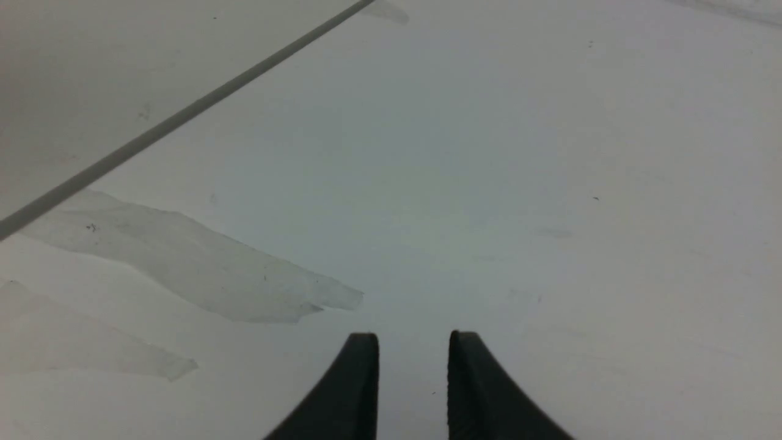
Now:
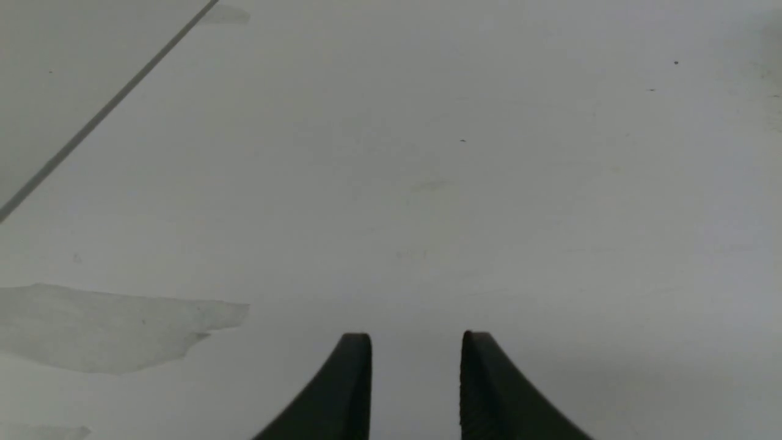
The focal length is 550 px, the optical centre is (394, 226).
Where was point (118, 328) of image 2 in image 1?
[241, 277]
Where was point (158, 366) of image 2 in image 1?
[271, 324]
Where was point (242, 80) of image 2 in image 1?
[391, 78]
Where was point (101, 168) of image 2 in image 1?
[249, 123]
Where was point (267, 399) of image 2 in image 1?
hidden
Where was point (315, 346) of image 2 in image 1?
[420, 352]
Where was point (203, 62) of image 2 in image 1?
[357, 50]
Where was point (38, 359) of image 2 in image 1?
[164, 283]
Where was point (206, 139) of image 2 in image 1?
[348, 123]
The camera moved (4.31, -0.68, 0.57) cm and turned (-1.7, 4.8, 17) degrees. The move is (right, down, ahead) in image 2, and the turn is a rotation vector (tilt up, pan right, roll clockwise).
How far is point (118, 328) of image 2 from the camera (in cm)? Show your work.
In image 1: (241, 277)
Lens distortion: small
With the camera's turn undone = (241, 277) rotated by (1.7, -4.8, -17) degrees = (211, 312)
Disparity in x = 211 - 118 = 93 px
Pixels from centre = 211 - 394 = -183 px
Depth = (focal length * move right - pixels from centre * move ahead) / disparity = (550 * 4.31 - (-183) * 0.57) / 93 = (2370.5 - (-104.31)) / 93 = 2474.81 / 93 = 26.6 cm
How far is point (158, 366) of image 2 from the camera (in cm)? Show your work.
In image 1: (271, 324)
Lens distortion: small
With the camera's turn undone = (271, 324) rotated by (1.7, -4.8, -17) degrees = (256, 348)
Disparity in x = 256 - 158 = 98 px
Pixels from centre = 256 - 394 = -138 px
Depth = (focal length * move right - pixels from centre * move ahead) / disparity = (550 * 4.31 - (-138) * 0.57) / 98 = (2370.5 - (-78.66)) / 98 = 2449.16 / 98 = 25.0 cm
